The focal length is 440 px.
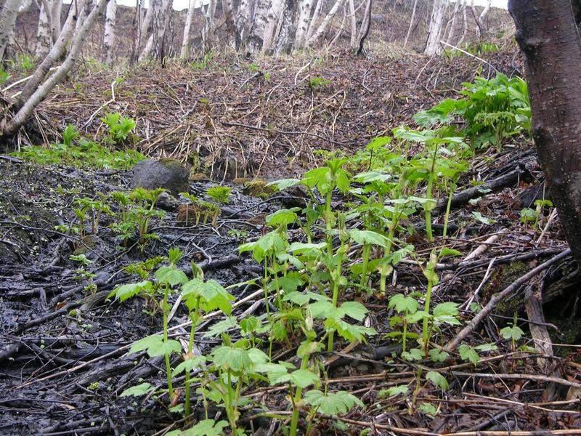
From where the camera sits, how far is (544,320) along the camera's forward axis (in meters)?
2.02

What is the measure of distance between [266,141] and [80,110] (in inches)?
118

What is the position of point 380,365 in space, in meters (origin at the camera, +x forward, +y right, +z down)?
(1.98, 0.41, 0.67)

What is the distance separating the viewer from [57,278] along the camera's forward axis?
3135 mm

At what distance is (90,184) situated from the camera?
15.0 ft

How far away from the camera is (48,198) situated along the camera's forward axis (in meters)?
4.07

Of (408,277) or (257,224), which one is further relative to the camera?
(257,224)

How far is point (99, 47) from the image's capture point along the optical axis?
22.5 m

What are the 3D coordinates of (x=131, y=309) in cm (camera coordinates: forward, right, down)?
(290, -106, 61)

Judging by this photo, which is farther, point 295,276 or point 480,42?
point 480,42

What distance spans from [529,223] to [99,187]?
404 cm

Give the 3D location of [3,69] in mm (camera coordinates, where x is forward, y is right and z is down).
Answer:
(8734, -5724, -2967)

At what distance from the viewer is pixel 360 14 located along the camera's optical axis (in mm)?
24875

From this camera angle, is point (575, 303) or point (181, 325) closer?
point (575, 303)

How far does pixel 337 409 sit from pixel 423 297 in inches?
41.6

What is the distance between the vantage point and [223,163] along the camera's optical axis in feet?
20.3

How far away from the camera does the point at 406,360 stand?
1946mm

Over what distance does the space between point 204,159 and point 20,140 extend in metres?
2.30

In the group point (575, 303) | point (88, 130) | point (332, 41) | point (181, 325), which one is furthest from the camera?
point (332, 41)

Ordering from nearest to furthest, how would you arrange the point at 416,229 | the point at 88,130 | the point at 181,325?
the point at 181,325, the point at 416,229, the point at 88,130

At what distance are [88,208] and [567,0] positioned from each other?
379cm

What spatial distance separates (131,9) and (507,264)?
95.8ft

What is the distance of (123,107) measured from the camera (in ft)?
23.5
